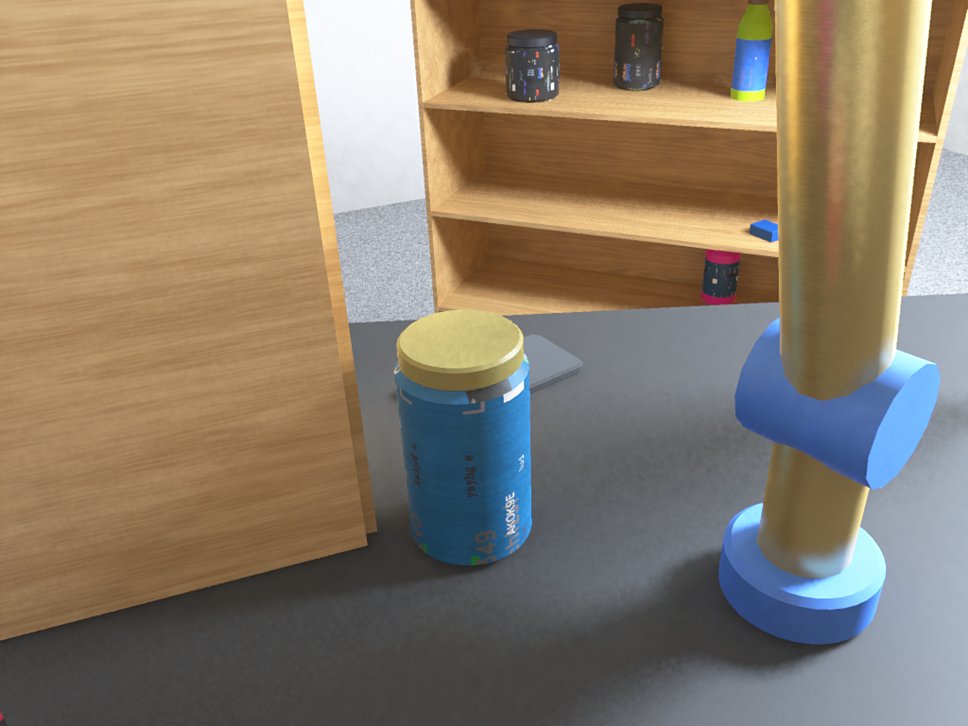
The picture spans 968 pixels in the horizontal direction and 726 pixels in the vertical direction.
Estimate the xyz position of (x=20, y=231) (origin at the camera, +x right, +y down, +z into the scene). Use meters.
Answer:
(-0.213, -0.061, 0.387)

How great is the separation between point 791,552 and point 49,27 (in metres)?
0.440

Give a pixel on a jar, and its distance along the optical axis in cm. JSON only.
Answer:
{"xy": [465, 435], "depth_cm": 47.0}

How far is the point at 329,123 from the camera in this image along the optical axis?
9.626ft

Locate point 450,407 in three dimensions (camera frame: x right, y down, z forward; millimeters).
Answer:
(-18, 25, 461)

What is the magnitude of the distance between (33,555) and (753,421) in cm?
40.1

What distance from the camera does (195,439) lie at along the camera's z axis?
18.39 inches

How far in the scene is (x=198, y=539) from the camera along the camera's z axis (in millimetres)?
500

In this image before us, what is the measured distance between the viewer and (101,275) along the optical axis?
40.8cm

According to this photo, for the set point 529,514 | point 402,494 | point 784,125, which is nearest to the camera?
point 784,125

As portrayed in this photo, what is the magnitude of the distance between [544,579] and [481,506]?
2.53 inches

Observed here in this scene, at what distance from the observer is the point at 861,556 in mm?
475

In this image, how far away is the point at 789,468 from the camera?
43.8 cm

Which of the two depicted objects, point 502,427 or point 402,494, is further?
point 402,494

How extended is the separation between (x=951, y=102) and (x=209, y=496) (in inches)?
41.20

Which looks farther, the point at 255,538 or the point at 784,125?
the point at 255,538

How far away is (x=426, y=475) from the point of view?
1.621ft

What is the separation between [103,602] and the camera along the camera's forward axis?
49.9cm
